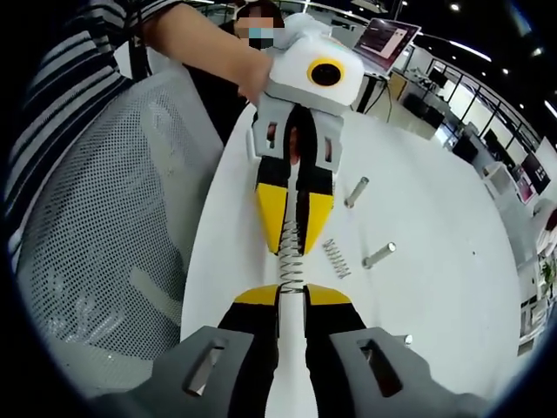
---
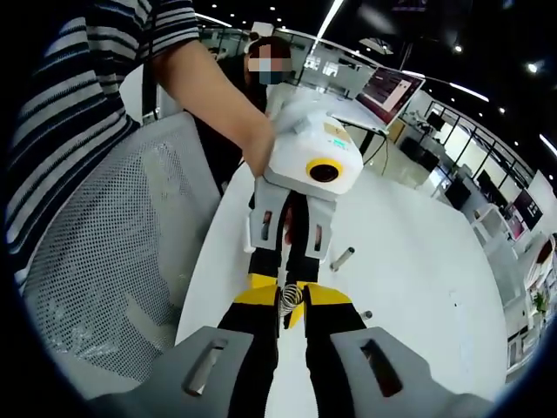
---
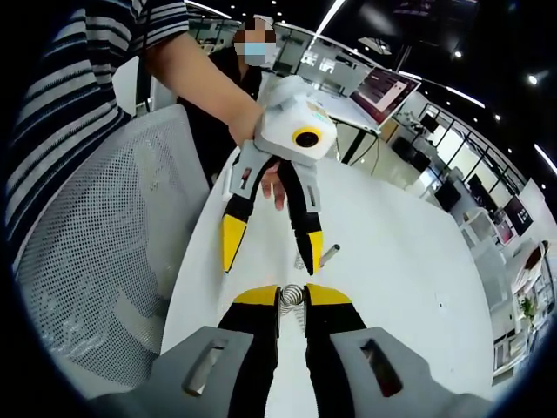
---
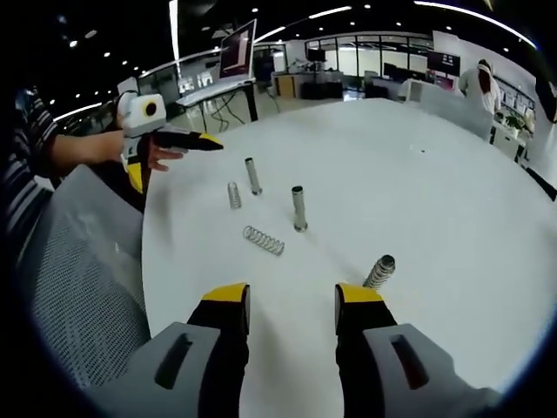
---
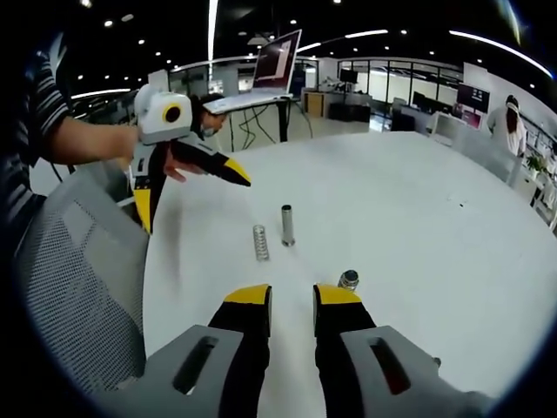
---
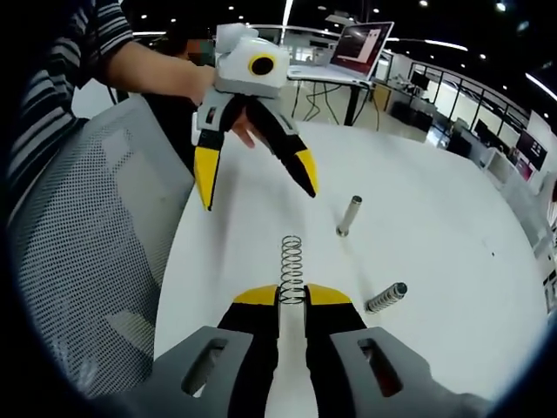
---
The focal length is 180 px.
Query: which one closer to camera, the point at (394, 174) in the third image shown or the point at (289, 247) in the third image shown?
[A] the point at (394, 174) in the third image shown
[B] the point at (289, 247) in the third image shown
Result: B
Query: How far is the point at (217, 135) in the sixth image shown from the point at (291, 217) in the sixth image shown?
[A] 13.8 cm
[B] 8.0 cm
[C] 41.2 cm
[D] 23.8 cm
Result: A
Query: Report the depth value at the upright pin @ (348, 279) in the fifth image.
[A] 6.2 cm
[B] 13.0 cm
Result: B
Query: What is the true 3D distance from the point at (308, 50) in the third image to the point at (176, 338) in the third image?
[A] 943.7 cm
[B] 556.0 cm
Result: B
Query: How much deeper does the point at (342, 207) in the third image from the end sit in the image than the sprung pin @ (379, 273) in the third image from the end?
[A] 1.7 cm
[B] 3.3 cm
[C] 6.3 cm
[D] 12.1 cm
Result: D
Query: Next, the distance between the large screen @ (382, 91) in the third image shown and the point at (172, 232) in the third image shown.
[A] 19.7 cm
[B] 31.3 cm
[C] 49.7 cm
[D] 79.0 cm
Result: D
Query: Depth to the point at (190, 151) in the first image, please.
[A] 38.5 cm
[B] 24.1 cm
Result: B
